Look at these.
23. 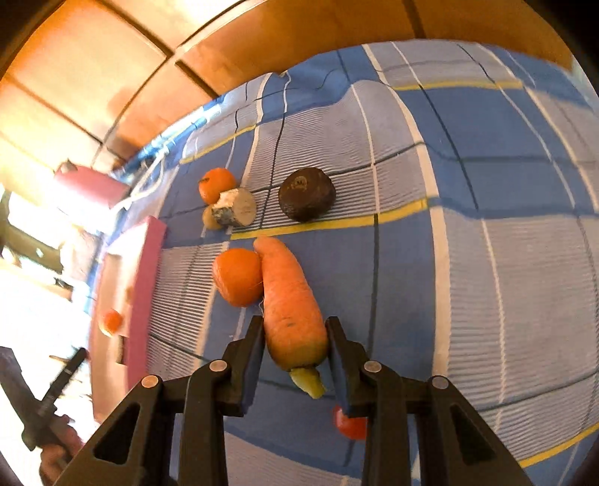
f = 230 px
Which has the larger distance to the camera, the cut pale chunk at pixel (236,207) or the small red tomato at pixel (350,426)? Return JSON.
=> {"answer": "cut pale chunk"}
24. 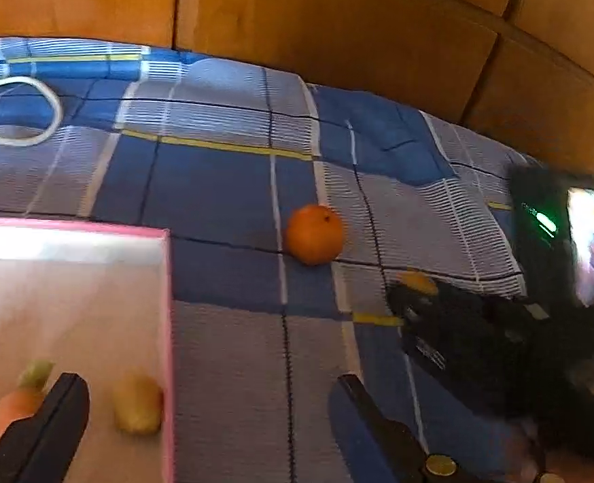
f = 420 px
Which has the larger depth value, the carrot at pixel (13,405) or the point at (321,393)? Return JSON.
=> {"answer": "point at (321,393)"}
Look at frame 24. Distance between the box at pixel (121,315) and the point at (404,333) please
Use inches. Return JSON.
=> {"answer_in": 5.7}
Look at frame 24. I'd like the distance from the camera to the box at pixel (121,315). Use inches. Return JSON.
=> {"answer_in": 8.1}
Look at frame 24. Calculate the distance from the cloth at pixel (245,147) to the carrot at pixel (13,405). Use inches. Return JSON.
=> {"answer_in": 10.8}
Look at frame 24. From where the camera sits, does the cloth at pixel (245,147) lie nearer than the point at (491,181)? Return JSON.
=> {"answer": true}
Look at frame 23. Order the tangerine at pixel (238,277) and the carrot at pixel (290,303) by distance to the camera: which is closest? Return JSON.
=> {"answer": "carrot"}
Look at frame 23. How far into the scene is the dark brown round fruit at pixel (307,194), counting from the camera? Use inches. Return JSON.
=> {"answer_in": 6.1}
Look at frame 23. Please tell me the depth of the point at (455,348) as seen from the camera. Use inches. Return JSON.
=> {"answer_in": 3.5}
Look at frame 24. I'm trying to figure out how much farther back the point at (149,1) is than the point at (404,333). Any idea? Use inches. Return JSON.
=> {"answer_in": 7.1}
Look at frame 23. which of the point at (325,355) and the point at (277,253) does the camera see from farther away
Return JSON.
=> {"answer": "point at (277,253)"}
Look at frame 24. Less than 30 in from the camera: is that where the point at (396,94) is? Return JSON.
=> {"answer": true}
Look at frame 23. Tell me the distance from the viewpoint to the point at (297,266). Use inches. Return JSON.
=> {"answer_in": 5.2}
